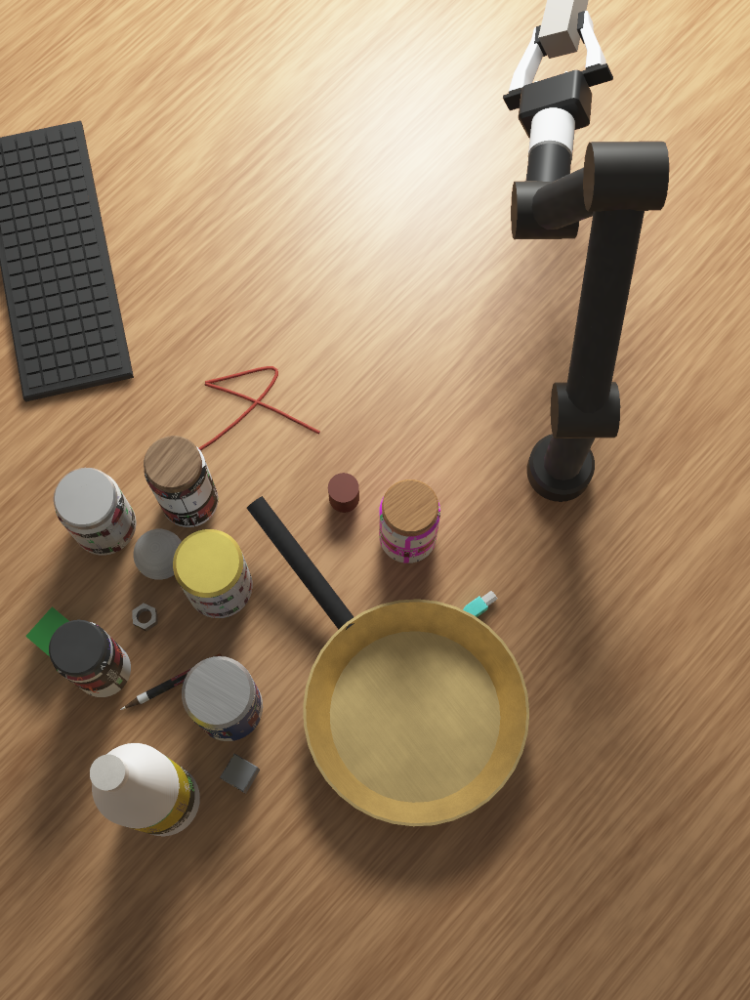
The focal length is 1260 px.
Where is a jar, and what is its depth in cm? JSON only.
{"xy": [89, 658], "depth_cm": 126.5}
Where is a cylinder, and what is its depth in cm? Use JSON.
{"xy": [344, 492], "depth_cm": 141.9}
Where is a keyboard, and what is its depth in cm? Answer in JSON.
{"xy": [58, 266], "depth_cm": 153.3}
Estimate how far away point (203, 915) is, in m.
1.320
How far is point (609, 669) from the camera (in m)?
1.397
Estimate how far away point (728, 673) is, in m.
1.396
